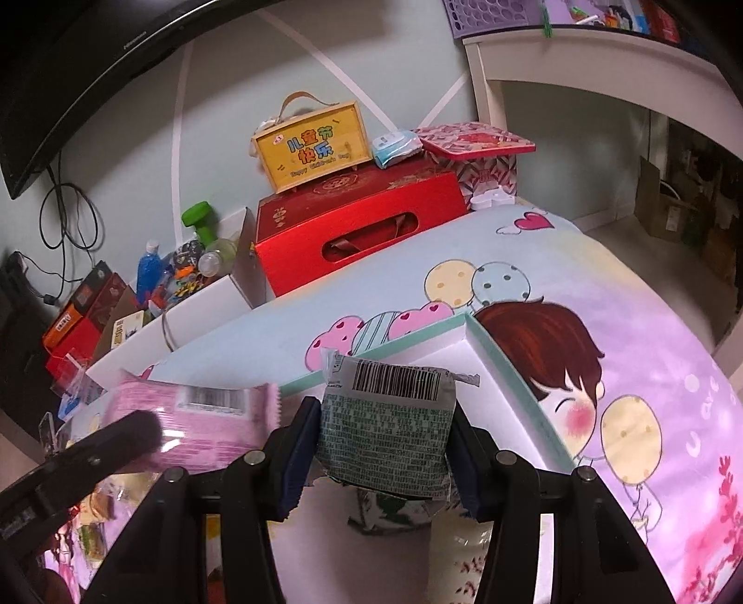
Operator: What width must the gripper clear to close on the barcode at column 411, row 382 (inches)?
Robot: 0.4in.
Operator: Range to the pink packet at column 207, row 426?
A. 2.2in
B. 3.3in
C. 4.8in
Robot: C
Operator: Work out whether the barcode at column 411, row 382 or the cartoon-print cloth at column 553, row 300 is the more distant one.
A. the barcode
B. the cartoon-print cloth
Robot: B
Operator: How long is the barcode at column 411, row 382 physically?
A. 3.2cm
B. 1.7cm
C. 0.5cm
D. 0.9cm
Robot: A
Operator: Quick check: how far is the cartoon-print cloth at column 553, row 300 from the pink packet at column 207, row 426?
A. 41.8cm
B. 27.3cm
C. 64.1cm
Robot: B
